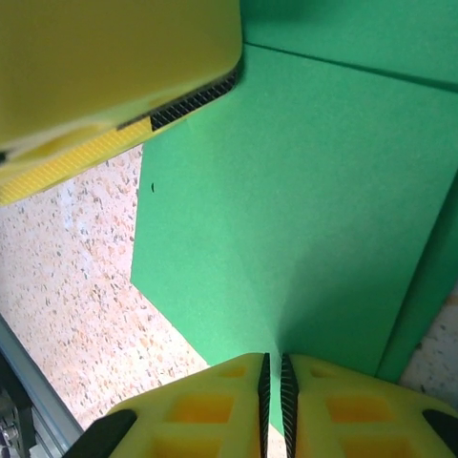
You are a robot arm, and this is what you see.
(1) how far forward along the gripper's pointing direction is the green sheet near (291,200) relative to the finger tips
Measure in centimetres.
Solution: 0.8
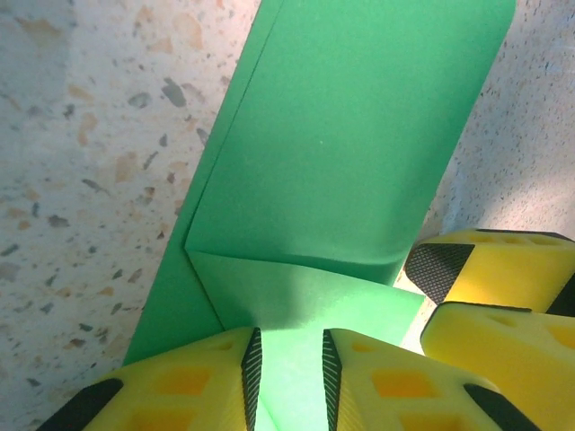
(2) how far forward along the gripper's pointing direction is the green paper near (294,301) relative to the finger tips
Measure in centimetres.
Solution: 0.9
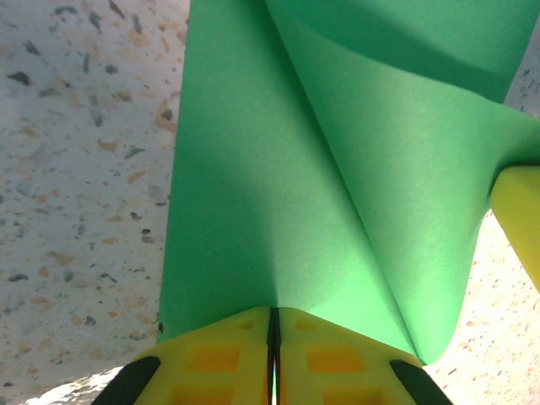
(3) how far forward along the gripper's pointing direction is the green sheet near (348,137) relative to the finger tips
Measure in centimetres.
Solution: 0.7
